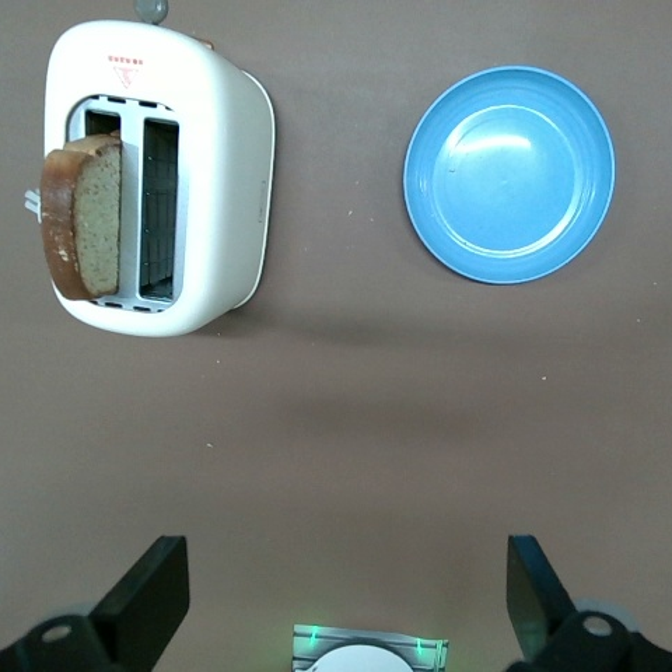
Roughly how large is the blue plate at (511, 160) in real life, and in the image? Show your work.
Real size ≈ 19.8 cm
Edge pixels: (509, 67), (509, 283)
Size in pixels = 283 − 67 = 216 px
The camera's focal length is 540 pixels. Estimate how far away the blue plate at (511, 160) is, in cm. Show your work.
Distance = focal length × real size / size in pixels = 540 × 19.8 / 216 = 49.5 cm
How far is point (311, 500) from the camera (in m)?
0.63
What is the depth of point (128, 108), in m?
0.37
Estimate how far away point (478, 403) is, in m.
0.60
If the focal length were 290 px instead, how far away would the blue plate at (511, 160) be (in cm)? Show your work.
Distance = focal length × real size / size in pixels = 290 × 19.8 / 216 = 26.6 cm
